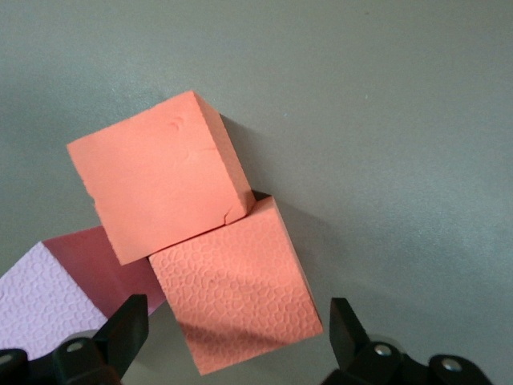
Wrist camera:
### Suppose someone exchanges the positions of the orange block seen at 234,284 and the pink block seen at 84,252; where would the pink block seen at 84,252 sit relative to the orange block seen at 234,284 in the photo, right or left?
right

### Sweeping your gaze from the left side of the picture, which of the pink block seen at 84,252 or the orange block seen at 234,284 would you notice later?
the orange block

